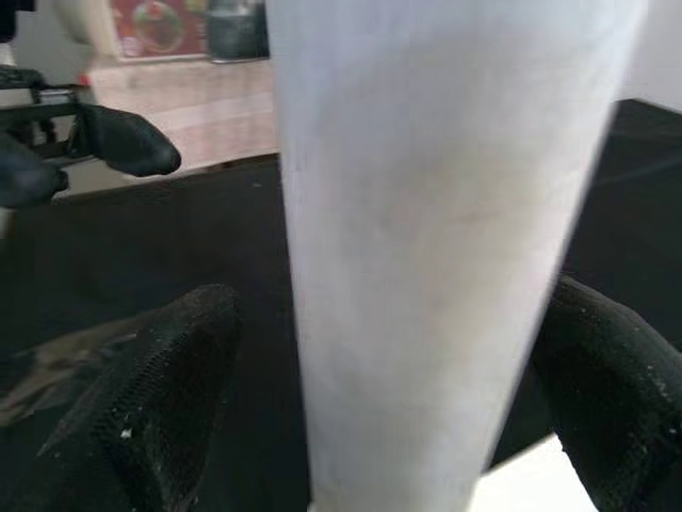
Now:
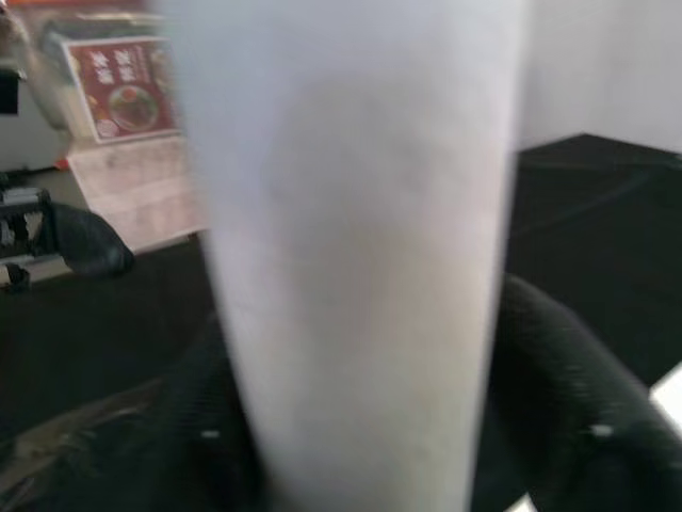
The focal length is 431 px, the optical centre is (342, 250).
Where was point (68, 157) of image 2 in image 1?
[90, 73]
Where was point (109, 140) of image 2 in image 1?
[132, 59]
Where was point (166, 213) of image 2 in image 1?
[186, 143]
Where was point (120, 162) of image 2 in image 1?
[143, 84]
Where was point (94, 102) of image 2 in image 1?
[119, 16]
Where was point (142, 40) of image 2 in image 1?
out of view
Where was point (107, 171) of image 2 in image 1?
[129, 92]
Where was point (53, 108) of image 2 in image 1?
[76, 19]
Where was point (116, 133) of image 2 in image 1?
[140, 53]
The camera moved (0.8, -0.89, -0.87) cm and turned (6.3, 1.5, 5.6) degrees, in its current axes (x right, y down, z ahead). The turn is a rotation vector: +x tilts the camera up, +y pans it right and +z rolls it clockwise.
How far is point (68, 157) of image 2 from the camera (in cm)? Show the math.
Same point in image 1: (90, 73)
Lens distortion: small
With the camera's turn undone = (90, 73) rotated by (-6.3, -1.5, -5.6) degrees = (70, 149)
Shift in y = 149 − 157 = -8 px, too small to triangulate
Depth by eye ≈ 60.6 cm
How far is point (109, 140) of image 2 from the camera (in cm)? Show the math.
Same point in image 1: (132, 59)
Lens distortion: small
With the camera's turn undone = (132, 59) rotated by (-6.3, -1.5, -5.6) degrees = (111, 132)
Shift in y = 132 − 140 = -8 px, too small to triangulate
Depth by eye ≈ 62.1 cm
